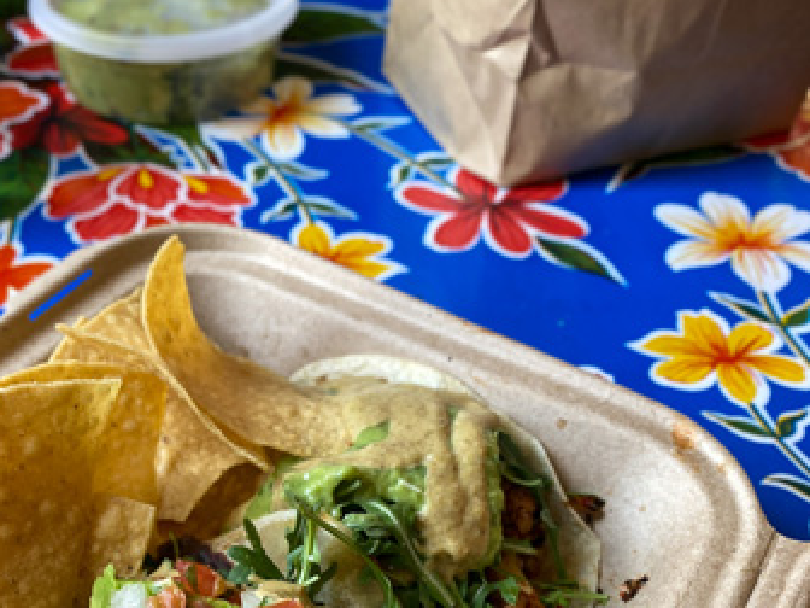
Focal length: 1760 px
[request] Checking: how far is the plastic salsa cup from my camera right now? Write numbers in words.
[reply] Seventy-eight centimetres.
